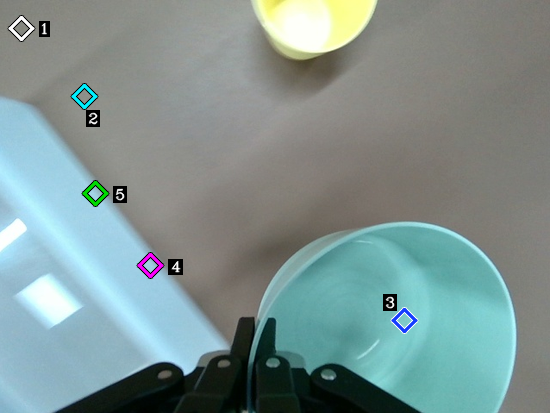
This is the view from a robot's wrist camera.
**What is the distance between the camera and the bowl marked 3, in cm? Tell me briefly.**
18.9 cm or so.

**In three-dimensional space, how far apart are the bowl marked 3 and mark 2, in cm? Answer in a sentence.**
I'd say 29.8 cm.

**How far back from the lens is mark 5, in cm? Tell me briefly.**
Depth: 29.4 cm.

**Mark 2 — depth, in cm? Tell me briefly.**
About 28.3 cm from the camera.

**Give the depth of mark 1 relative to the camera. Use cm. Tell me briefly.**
Close to 26.9 cm.

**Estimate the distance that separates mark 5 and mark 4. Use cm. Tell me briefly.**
Roughly 8.0 cm in a straight line.

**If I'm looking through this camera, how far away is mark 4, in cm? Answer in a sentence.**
The camera is 30.7 cm from mark 4.

